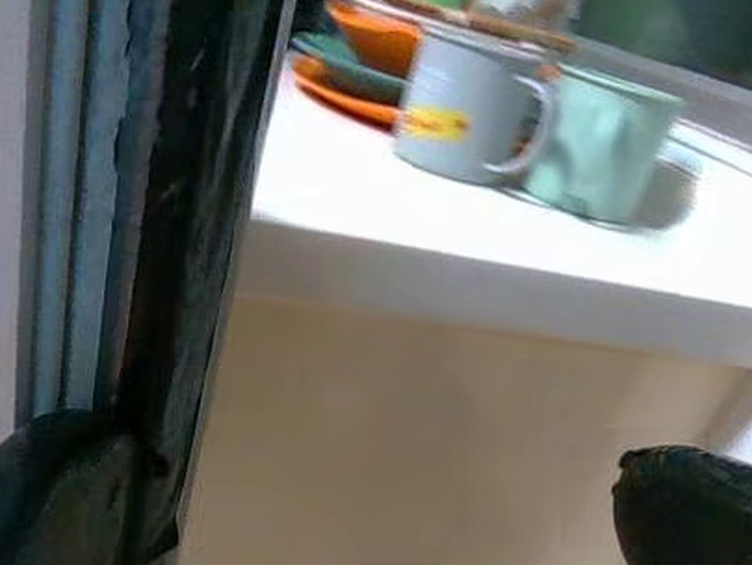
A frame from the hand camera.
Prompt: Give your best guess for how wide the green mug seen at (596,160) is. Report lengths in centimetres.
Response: 6.2 cm

